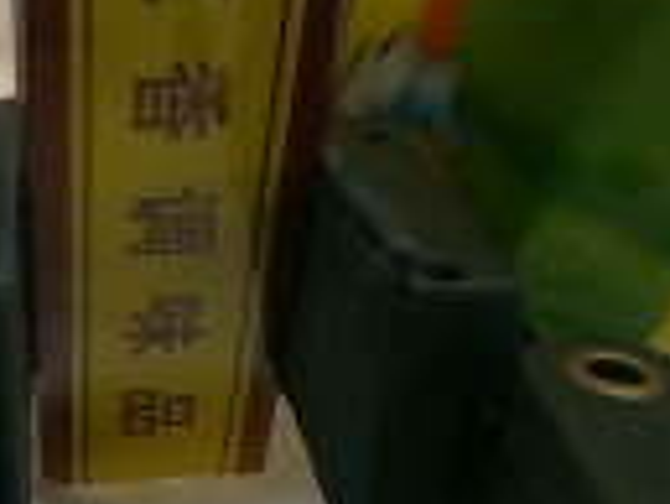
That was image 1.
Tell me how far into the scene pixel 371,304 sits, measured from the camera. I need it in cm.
8.5
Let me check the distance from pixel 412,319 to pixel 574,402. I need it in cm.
1.1
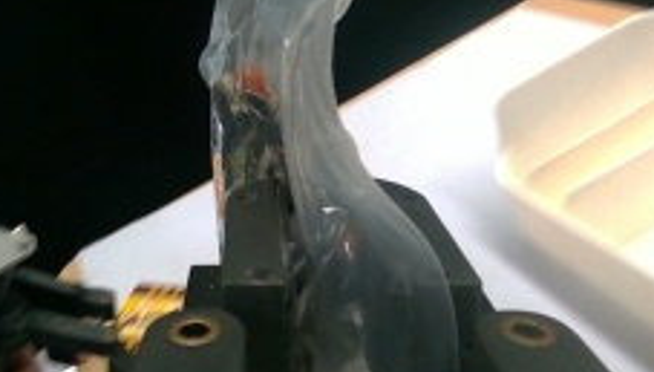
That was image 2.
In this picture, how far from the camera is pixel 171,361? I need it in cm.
6.5
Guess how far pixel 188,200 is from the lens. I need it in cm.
55.9
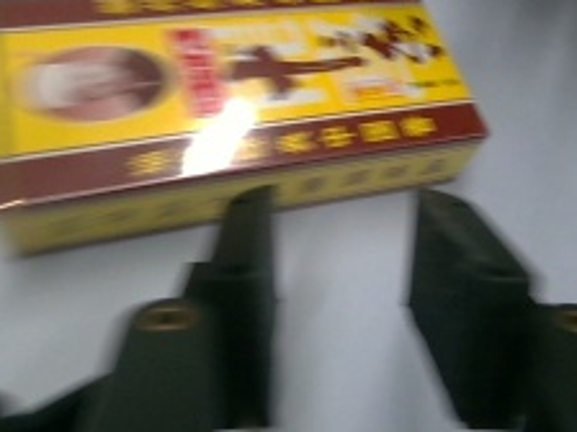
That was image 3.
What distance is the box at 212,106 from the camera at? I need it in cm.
13.3
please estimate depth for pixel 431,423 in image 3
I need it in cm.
13.0
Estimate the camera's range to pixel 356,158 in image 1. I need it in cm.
9.5
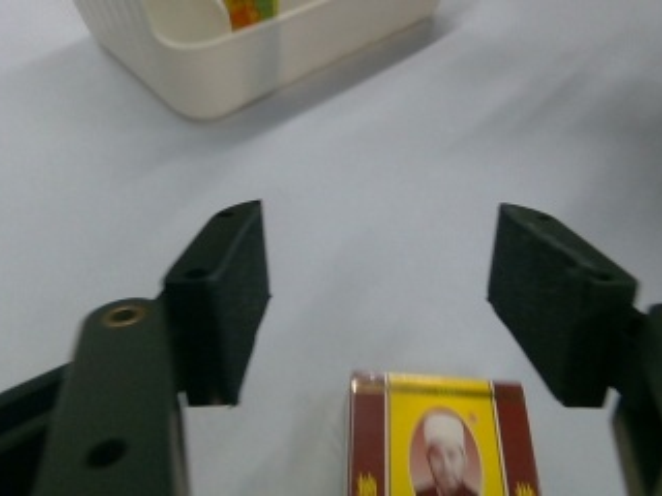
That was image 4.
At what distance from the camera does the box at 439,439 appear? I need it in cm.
13.9
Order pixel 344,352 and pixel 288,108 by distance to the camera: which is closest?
pixel 344,352
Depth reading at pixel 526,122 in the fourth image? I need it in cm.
26.9
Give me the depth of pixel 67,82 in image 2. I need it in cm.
118.9
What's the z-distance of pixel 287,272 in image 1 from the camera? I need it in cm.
9.7
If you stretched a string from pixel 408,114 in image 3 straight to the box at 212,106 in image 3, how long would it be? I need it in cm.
4.9
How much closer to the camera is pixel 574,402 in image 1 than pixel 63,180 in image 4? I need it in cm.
14.5
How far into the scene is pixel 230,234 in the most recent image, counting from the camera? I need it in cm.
9.4
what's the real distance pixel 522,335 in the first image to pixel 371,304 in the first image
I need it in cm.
1.1
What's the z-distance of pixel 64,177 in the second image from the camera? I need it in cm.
125.5
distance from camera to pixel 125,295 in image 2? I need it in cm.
48.2
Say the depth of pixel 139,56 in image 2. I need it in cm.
124.0
